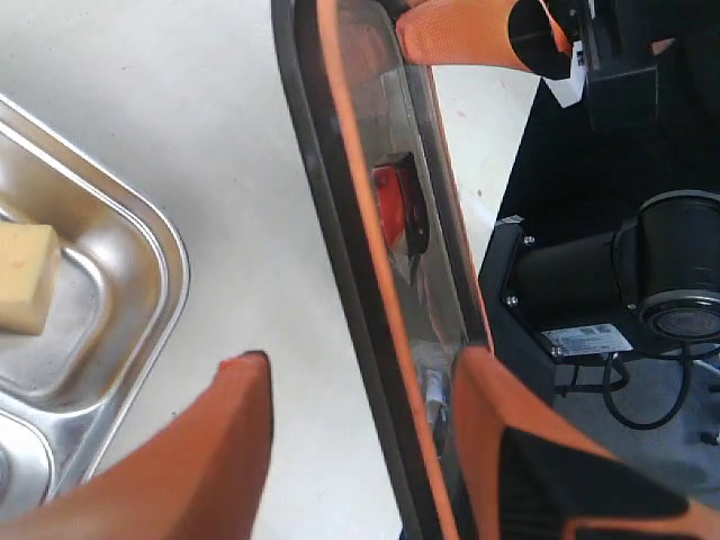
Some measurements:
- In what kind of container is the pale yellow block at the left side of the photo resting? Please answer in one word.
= Tray
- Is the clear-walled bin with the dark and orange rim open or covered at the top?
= Open at the top
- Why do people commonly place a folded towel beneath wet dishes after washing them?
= The towel absorbs the water that drips from the dishes.
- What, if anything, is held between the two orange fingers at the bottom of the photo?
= Nothing is held
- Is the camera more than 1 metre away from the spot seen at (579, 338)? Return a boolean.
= false
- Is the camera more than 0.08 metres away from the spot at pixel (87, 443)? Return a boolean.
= true
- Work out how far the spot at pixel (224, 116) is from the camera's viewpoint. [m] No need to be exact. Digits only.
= 0.34
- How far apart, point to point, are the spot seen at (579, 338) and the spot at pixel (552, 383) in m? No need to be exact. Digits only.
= 0.06
